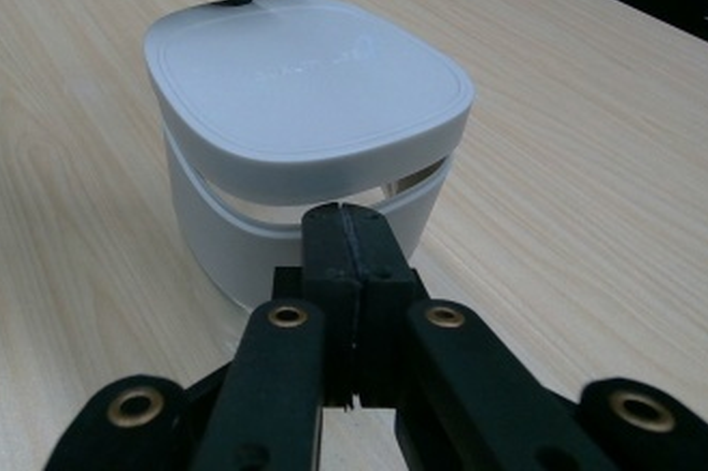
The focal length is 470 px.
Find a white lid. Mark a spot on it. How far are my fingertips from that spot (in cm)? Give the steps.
Where the fingertips would meet: pixel (335, 239), depth ≈ 11.2 cm
White lid: pixel (317, 104), depth ≈ 11.6 cm
Forward = object depth - fingertip depth = 11.6 - 11.2 = 0.4 cm
Right of the fingertips ≈ -0.4 cm
Down from the fingertips ≈ -3.3 cm
Distance = √(forward² + right² + down²) = √(0.4² + (-0.4)² + (-3.3)²) = 3.3 cm
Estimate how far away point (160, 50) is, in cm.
12.8
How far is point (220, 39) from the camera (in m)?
0.133
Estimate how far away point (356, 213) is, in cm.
9.5
